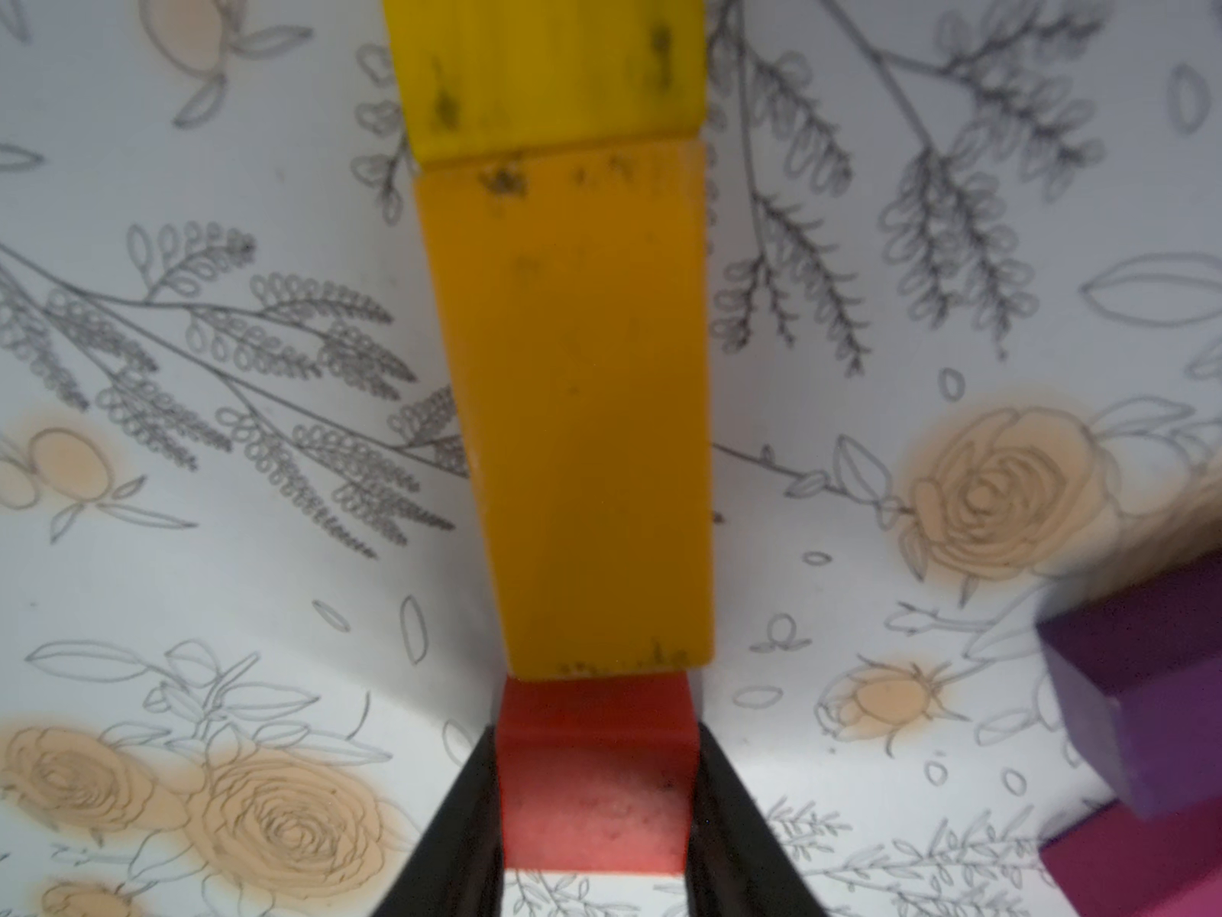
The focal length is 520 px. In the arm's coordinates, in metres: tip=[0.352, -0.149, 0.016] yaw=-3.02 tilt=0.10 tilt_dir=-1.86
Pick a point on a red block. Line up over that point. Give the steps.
Red block: pixel (593, 795)
Where the gripper would land: (588, 748)
Error right in the image ≈ 0.000 m
Error up in the image ≈ 0.007 m, after correcting for the viewing angle (in raw pixels, the point is below the landing spot)
Image right, in the arm's axes = (cos(yaw), sin(yaw)) = (cos(-3.02), sin(-3.02)) = (-0.993, -0.121)
Image up, in the arm's axes = (-sin(yaw), cos(yaw)) = (0.121, -0.993)
Move = error right × image right + error up × image up = 0.000 × (-0.993, -0.121) + 0.007 × (0.121, -0.993) = (0.001, -0.007) m
Goal = tip + move = (0.352, -0.149) + (0.001, -0.007) = (0.353, -0.156) m
Distance to move = √(0.001² + (-0.007)²) = 0.007 m
Lined up before the move (within 0.02 m)? 0.007 < 0.02, so yes
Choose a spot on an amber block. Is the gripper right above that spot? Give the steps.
Amber block: pixel (586, 414)
Where the gripper would land: (588, 748)
Error right in the image ≈ -0.001 m
Error up in the image ≈ 0.065 m
Image right, in the arm's axes = (cos(yaw), sin(yaw)) = (cos(-3.02), sin(-3.02)) = (-0.993, -0.121)
Image up, in the arm's axes = (-sin(yaw), cos(yaw)) = (0.121, -0.993)
Move = error right × image right + error up × image up = -0.001 × (-0.993, -0.121) + 0.065 × (0.121, -0.993) = (0.009, -0.064) m
Goal = tip + move = (0.352, -0.149) + (0.009, -0.064) = (0.361, -0.213) m
Distance to move = √(0.009² + (-0.064)²) = 0.065 m
Lined up (within 0.02 m)? 0.065 ≥ 0.02, so no
